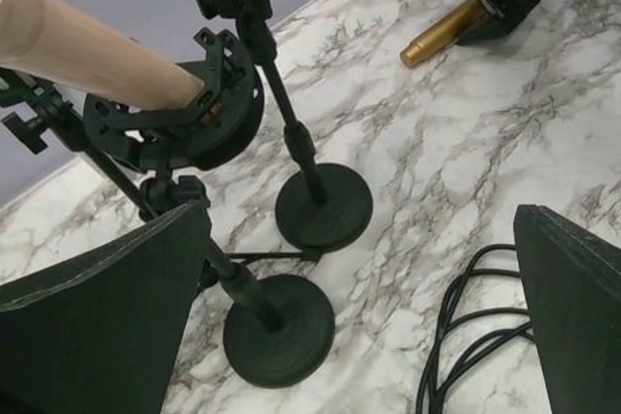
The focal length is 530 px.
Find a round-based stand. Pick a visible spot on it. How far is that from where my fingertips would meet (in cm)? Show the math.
Where the fingertips would meet: at (364, 220), depth ~ 14.9 cm
Round-based stand: at (273, 359), depth ~ 49.3 cm
Forward = object depth - fingertip depth = 49.3 - 14.9 = 34.4 cm
Right of the fingertips ~ -10.0 cm
Down from the fingertips ~ 17.4 cm
Straight-line distance = sqrt(forward**2 + right**2 + down**2) = sqrt(34.4**2 + (-10.0)**2 + 17.4**2) = 39.8 cm
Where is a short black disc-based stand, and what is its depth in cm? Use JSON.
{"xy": [324, 207], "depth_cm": 58.1}
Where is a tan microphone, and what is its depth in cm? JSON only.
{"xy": [10, 24], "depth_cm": 18.4}
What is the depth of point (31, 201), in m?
0.642
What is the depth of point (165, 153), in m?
0.308
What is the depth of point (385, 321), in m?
0.521
